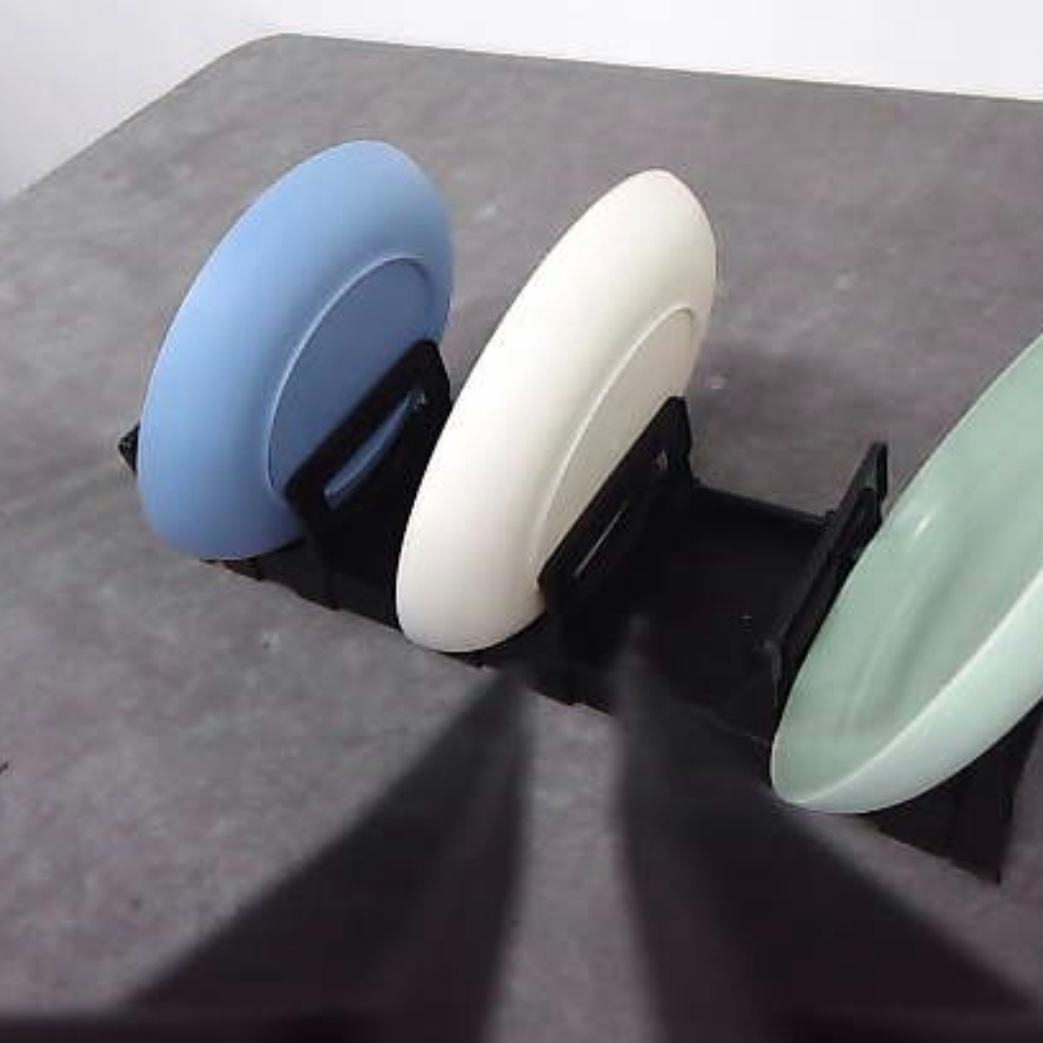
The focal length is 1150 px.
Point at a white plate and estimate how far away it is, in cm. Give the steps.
Position in the image: (594, 346)
Edges: (410, 638), (694, 198)
Size in pixels = sqrt((694 - 410)^2 + (638 - 198)^2) = 524 px
True size ≈ 18.3 cm
Depth = focal length * true size / size in pixels = 1150 * 18.3 / 524 = 40.2 cm
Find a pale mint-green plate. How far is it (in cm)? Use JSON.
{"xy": [975, 550], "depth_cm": 42.7}
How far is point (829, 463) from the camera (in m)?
0.533
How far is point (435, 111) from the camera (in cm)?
88.8
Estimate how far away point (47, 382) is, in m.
0.735
